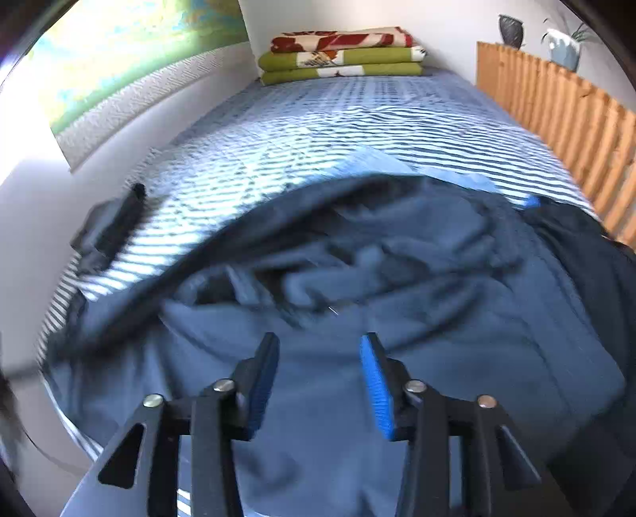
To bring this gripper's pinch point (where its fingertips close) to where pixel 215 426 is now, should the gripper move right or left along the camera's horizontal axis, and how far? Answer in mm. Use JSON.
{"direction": "left", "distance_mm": 29}

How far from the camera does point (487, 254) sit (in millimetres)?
194

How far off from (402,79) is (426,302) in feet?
3.691

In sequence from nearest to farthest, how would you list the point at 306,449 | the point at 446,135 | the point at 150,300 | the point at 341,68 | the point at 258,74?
the point at 306,449 → the point at 150,300 → the point at 446,135 → the point at 341,68 → the point at 258,74

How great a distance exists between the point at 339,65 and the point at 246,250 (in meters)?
1.228

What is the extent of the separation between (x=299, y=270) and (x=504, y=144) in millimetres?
541

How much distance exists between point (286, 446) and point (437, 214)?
0.851 ft

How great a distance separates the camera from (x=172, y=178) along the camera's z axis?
547 mm

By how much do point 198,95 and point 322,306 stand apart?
1340mm

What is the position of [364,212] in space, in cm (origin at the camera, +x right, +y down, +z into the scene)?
(5.4, -7.1, 26.9)

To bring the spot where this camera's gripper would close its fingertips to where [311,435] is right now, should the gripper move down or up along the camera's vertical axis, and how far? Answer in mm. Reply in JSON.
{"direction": "down", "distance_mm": 86}

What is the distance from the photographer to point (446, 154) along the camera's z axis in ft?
1.186

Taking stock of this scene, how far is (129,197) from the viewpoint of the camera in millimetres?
416

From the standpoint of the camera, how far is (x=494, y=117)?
473 mm

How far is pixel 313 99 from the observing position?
2.322 ft

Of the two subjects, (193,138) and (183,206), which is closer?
(183,206)

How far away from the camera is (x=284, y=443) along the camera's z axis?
6.27 inches

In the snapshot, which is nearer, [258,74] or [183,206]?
[183,206]

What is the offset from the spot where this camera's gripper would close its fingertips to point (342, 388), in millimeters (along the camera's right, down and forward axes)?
(18, 51, 44)

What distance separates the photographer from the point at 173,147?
742 millimetres

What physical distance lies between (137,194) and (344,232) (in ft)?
1.660

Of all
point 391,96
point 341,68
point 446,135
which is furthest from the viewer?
point 341,68

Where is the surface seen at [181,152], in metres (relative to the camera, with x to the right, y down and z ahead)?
(-0.466, -0.417, 0.662)

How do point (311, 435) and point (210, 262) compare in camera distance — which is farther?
point (210, 262)

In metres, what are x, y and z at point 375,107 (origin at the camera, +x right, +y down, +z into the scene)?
(0.164, -0.476, 0.559)

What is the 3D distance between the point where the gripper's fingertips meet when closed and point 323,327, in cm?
8.5

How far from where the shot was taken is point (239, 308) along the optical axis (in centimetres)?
24.1
